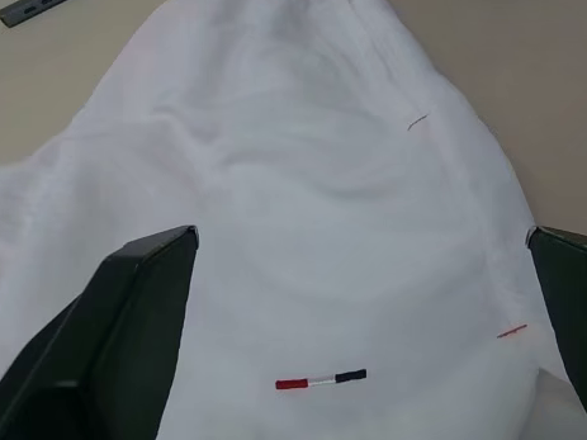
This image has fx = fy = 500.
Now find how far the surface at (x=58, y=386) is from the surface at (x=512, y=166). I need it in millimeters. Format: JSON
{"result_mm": 200}

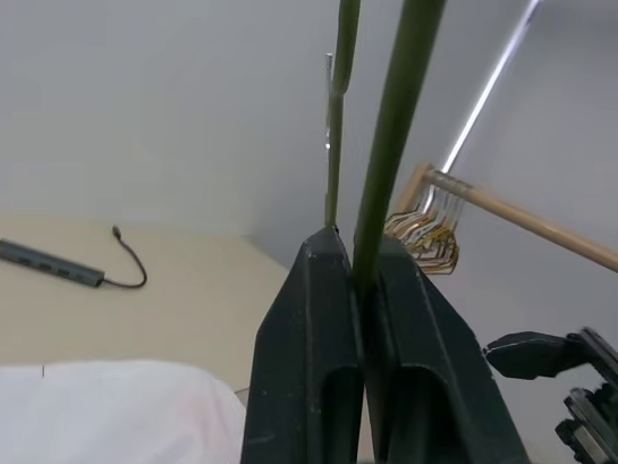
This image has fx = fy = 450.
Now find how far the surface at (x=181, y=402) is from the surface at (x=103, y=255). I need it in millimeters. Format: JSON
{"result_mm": 332}

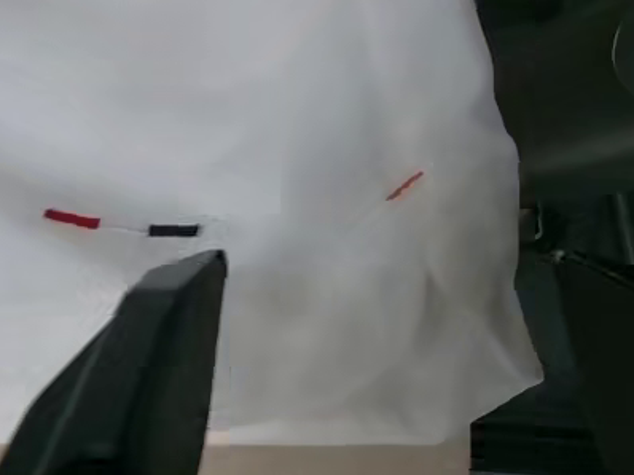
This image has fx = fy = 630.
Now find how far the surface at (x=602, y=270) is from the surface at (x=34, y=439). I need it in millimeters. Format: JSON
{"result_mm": 76}

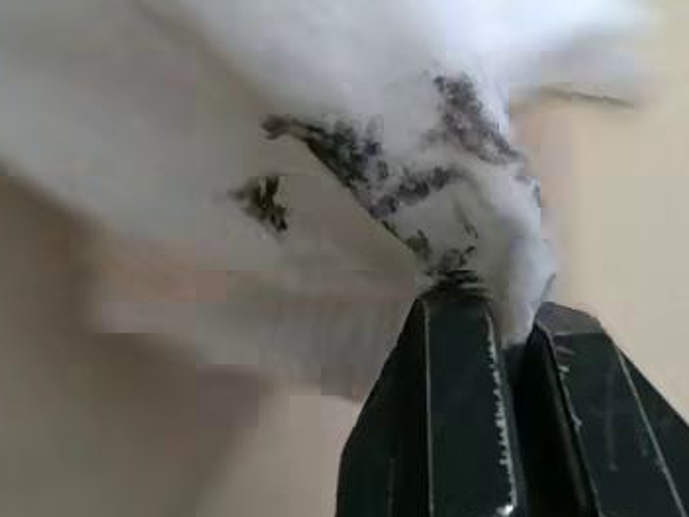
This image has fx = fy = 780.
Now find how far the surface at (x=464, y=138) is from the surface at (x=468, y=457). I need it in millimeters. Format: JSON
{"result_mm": 32}

